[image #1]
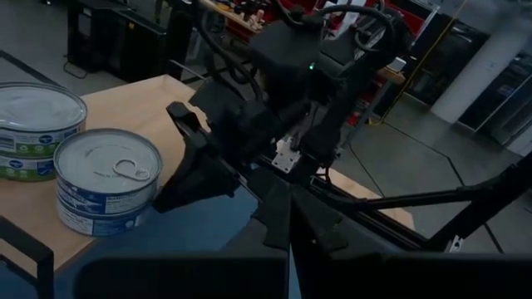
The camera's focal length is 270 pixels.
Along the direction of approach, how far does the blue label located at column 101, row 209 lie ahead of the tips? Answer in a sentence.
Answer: The blue label located at column 101, row 209 is 9.9 cm ahead.
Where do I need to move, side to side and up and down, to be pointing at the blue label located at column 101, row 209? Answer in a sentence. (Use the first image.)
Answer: It needs 15.2 cm left and 6.7 cm down.
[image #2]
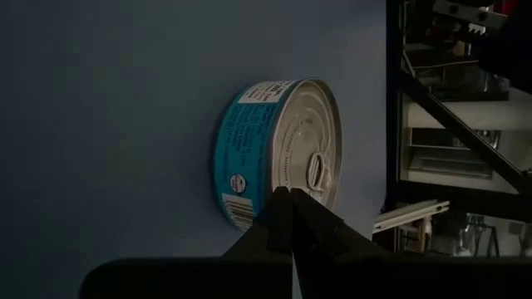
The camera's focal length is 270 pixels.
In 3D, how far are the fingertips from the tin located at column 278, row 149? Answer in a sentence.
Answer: Distance is 2.2 cm.
